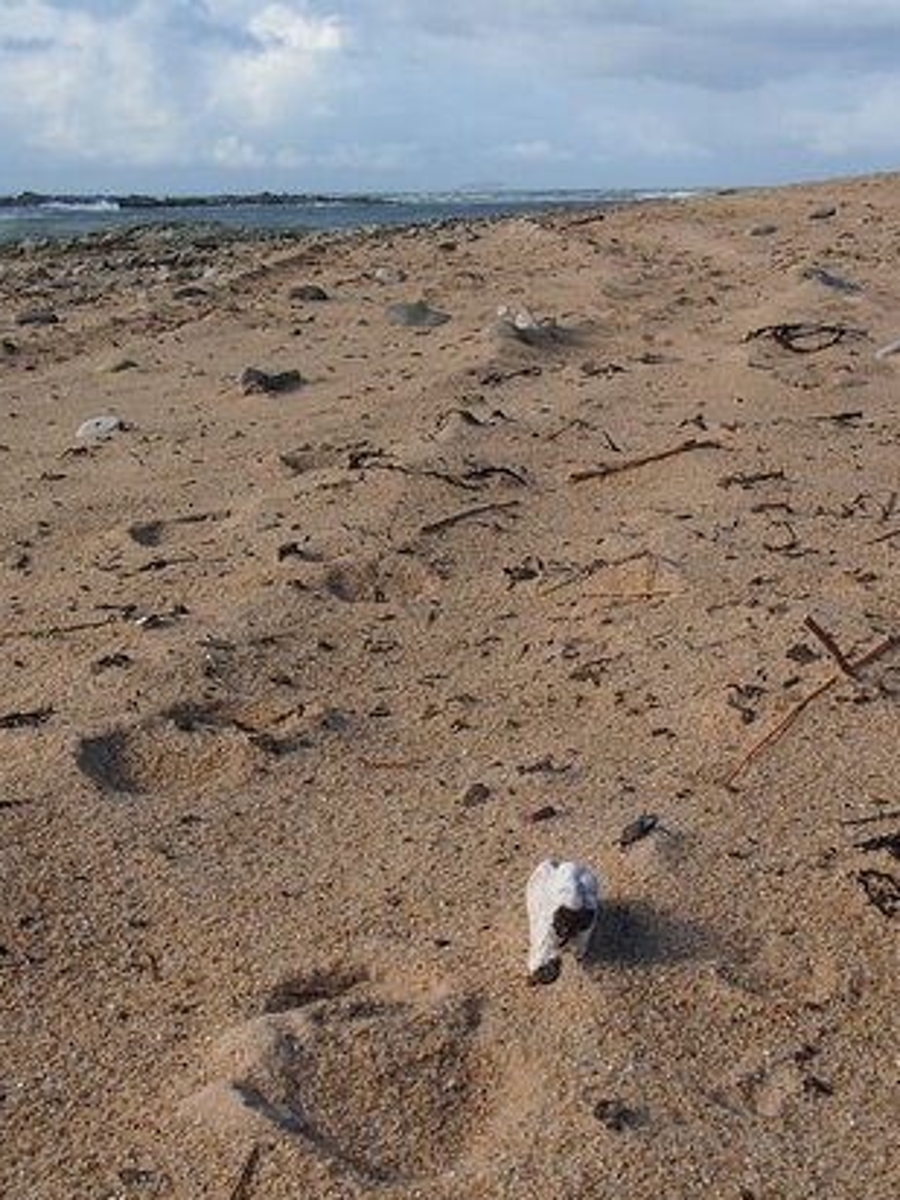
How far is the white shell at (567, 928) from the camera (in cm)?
160.7
